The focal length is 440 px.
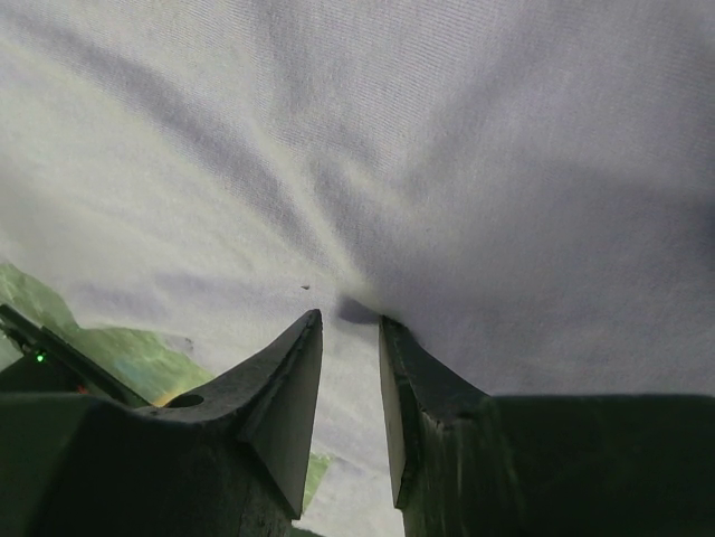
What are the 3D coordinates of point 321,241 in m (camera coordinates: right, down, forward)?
(-0.014, -0.008, 0.136)

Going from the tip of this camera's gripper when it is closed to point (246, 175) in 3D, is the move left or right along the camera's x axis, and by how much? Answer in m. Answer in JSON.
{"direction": "left", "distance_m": 0.033}

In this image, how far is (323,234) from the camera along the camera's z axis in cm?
13.4

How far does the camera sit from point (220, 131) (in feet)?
0.438

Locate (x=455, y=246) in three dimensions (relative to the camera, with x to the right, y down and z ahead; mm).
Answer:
(22, -5, 111)

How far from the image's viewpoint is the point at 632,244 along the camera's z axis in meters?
0.088

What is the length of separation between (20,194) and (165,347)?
124 millimetres

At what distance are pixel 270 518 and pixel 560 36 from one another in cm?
10.0

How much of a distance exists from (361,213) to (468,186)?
0.106 feet

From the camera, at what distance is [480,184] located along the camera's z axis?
3.83 inches

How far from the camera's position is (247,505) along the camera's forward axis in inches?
2.67

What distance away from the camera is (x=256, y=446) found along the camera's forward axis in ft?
0.215

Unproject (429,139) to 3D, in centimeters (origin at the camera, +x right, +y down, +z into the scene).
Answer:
(1.4, -2.8, 9.7)

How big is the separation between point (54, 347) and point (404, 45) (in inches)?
19.90

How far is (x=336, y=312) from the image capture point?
0.157 m

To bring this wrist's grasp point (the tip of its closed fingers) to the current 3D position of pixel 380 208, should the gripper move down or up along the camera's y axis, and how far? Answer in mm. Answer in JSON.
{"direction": "up", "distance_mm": 34}

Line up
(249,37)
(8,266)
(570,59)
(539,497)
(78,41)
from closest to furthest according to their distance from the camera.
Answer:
(539,497) < (570,59) < (249,37) < (78,41) < (8,266)

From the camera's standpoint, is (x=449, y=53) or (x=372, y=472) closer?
(x=449, y=53)

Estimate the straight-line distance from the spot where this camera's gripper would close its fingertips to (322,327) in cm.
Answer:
1.5

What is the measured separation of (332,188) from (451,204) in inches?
1.36

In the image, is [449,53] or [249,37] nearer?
[449,53]

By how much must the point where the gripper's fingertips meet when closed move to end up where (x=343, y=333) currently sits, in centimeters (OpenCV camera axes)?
(-0.3, 0.7, 1.4)

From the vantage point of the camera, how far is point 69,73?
161 mm

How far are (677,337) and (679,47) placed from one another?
0.194 ft

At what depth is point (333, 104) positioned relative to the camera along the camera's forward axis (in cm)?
10.4

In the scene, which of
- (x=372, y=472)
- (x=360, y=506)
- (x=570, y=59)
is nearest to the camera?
(x=570, y=59)

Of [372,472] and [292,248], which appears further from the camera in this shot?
[372,472]
